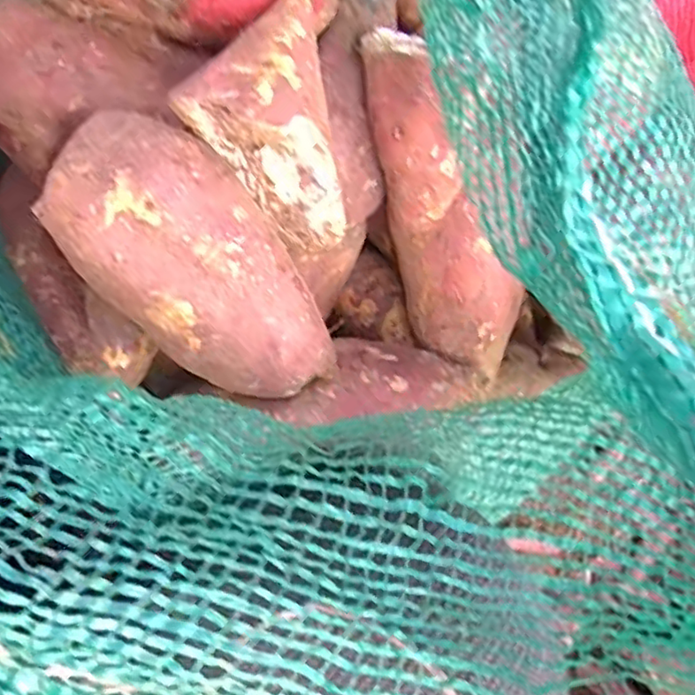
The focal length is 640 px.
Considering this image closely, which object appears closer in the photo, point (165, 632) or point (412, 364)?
point (165, 632)

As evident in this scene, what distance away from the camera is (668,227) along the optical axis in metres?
0.200

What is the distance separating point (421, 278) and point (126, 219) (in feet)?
0.404

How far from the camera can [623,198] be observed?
0.204 metres

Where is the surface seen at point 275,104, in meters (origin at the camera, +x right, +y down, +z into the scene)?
(-0.022, -0.074, 0.195)

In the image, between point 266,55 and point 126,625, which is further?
point 266,55

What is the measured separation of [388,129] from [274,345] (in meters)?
0.088

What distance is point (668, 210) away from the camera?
7.98 inches

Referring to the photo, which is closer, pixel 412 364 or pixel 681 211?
pixel 681 211

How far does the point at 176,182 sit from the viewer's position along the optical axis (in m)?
0.209

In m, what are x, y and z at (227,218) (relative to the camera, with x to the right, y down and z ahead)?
(-0.039, -0.042, 0.212)

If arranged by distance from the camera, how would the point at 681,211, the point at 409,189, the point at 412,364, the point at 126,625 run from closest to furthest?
the point at 126,625, the point at 681,211, the point at 409,189, the point at 412,364

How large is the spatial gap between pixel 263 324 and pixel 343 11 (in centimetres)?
13.0

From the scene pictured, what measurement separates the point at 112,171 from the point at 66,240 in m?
0.027

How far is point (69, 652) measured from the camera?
0.109 m

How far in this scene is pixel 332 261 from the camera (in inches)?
10.81

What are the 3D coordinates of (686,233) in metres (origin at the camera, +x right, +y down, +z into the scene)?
(0.106, -0.036, 0.201)

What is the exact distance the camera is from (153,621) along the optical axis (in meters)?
0.112

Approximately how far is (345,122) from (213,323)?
0.095 meters

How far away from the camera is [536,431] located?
19.0 cm

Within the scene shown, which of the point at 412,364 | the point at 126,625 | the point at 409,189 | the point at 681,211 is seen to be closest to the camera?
the point at 126,625

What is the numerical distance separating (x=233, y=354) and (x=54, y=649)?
120 mm

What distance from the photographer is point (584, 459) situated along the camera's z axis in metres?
0.184
